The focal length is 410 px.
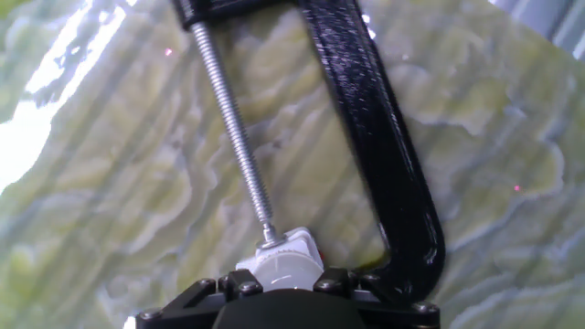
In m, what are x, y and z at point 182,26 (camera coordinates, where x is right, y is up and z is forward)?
(-0.084, 0.101, 0.309)

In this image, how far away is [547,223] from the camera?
32.8 centimetres

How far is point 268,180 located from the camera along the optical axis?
330 mm

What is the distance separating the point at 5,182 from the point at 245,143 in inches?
7.82

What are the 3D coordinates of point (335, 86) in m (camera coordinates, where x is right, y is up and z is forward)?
(0.031, 0.057, 0.315)

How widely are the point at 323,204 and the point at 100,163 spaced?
181 millimetres

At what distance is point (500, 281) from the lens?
328mm

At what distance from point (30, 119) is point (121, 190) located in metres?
0.09

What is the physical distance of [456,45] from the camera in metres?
0.33

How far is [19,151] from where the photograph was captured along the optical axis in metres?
0.33

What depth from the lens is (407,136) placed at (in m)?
0.31

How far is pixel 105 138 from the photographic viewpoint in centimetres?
33.1

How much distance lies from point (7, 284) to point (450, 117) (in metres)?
0.38

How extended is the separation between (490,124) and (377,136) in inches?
3.63

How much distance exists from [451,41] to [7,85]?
355 millimetres

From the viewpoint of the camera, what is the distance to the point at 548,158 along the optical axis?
0.33m

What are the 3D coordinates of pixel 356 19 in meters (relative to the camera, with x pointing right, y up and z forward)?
(0.046, 0.107, 0.315)

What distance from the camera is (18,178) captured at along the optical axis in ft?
1.09
